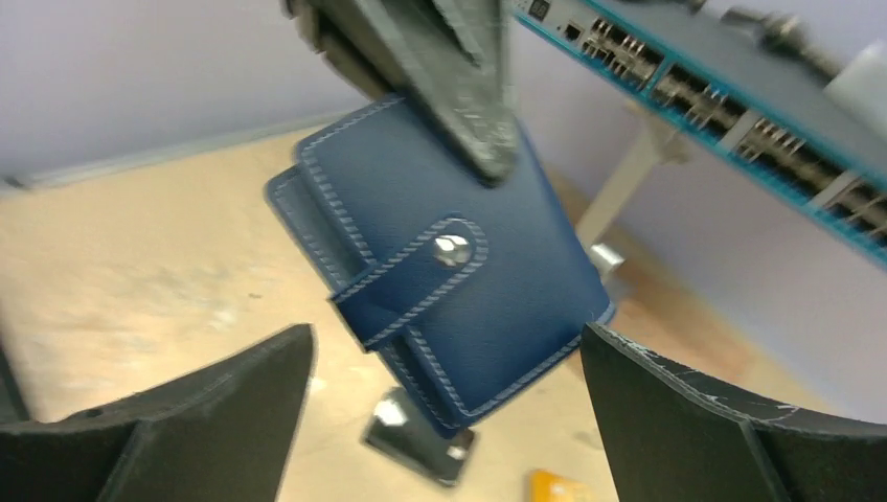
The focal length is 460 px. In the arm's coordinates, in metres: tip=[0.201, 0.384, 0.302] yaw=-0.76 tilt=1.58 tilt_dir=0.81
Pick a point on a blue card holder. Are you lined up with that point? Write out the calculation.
Blue card holder: at (454, 266)
Where the gripper would land if it went straight down: (446, 337)
Error right in the picture ≈ -0.004 m
Error up in the picture ≈ 0.009 m
Picture right, in the arm's axes = (cos(yaw), sin(yaw)) = (cos(-0.76), sin(-0.76)) = (0.725, -0.689)
Picture up, in the arm's axes = (-sin(yaw), cos(yaw)) = (0.689, 0.725)
Move = error right · picture right + error up · picture up = -0.004 · (0.725, -0.689) + 0.009 · (0.689, 0.725) = (0.003, 0.009) m
Goal = tip + move = (0.201, 0.384) + (0.003, 0.009) = (0.204, 0.393) m
Length of the move = √(0.003² + 0.009²) = 0.009 m
Lined up (within 0.02 m)? 0.009 < 0.02, so yes
